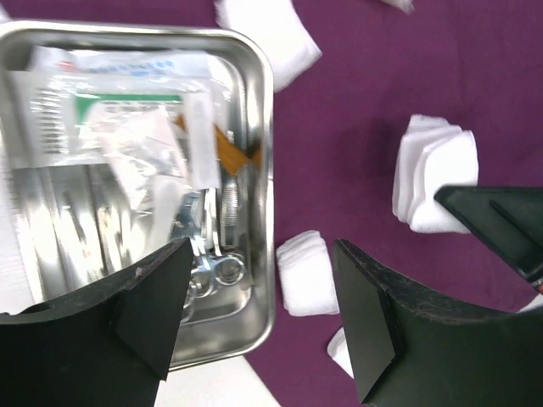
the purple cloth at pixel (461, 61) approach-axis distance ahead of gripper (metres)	0.217
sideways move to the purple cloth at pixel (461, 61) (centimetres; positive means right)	18.1
